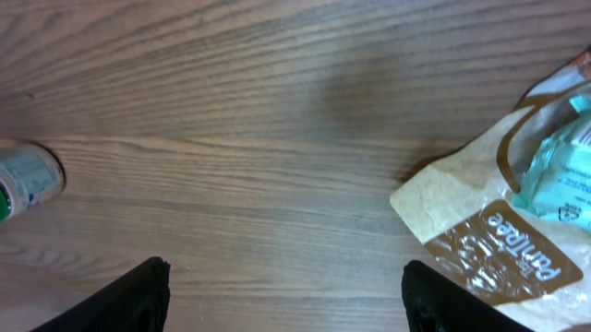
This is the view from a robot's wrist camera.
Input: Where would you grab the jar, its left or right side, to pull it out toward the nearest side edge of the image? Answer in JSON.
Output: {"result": "left"}
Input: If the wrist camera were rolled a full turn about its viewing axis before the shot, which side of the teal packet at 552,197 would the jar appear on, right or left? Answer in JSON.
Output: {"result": "left"}
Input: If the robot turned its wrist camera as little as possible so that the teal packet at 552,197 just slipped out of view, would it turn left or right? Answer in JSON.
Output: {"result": "left"}
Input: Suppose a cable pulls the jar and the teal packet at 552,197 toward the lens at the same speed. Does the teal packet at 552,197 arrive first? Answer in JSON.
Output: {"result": "yes"}
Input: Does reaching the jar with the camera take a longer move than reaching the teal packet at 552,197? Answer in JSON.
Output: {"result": "yes"}
